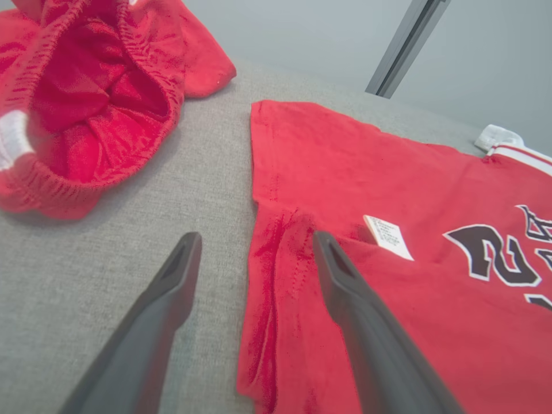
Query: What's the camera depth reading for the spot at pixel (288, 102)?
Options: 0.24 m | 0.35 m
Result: 0.24 m
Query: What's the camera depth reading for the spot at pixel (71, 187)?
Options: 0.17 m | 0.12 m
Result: 0.12 m
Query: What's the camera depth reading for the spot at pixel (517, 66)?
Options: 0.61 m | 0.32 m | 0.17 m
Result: 0.61 m
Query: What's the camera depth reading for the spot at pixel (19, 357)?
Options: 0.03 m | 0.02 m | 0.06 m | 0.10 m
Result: 0.10 m
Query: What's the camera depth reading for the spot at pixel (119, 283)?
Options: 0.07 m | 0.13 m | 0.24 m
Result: 0.13 m
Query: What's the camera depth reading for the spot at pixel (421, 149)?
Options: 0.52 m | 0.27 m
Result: 0.27 m
